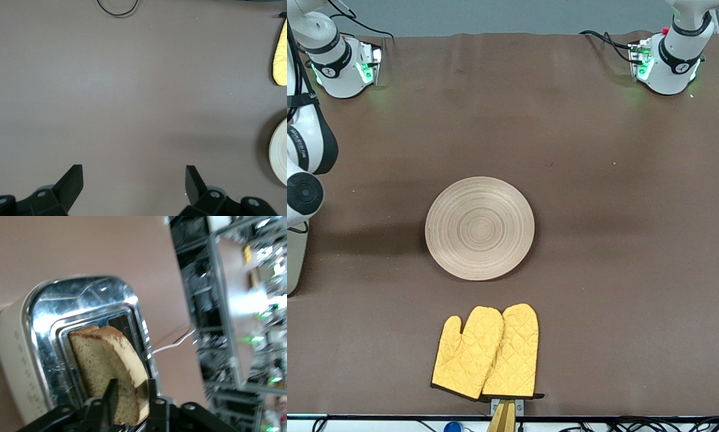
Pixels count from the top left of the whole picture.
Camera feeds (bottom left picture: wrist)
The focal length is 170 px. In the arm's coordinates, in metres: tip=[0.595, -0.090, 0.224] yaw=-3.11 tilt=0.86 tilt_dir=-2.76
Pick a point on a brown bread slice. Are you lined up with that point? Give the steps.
Brown bread slice: pixel (105, 365)
Going straight down, the gripper lands at: (46, 371)
Error right in the picture ≈ -0.021 m (measured parallel to the ground, though from here the point appears right of the landing spot)
Error up in the picture ≈ 0.022 m
Picture right, in the arm's axes = (cos(yaw), sin(yaw)) = (cos(-3.11), sin(-3.11)) = (-1.000, -0.032)
Picture up, in the arm's axes = (-sin(yaw), cos(yaw)) = (0.032, -1.000)
Move = error right × picture right + error up × picture up = -0.021 × (-1.000, -0.032) + 0.022 × (0.032, -1.000) = (0.022, -0.021) m
Goal = tip + move = (0.595, -0.090) + (0.022, -0.021) = (0.617, -0.111) m
Length of the move = √(0.022² + (-0.021)²) = 0.030 m
Lined up (within 0.02 m)? 0.030 ≥ 0.02, so no
